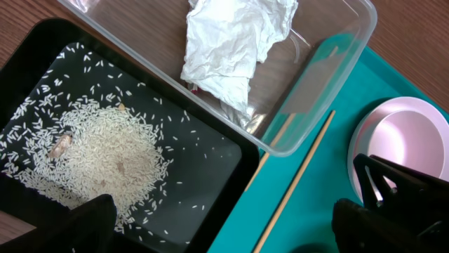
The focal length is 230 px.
the tissue at (236, 27) lateral displacement relative to the gripper ... 1.1 centimetres to the right.
fingertips to the black tray at (214, 178) along approach axis ... 16.1 centimetres.
lateral correction for the black tray at (214, 178) ... Left.
end effector to the tissue at (236, 27) axial ... 20.2 centimetres.
the tissue at (236, 27) vertical displacement from TCP boresight, wrist camera ... 6.0 centimetres up.
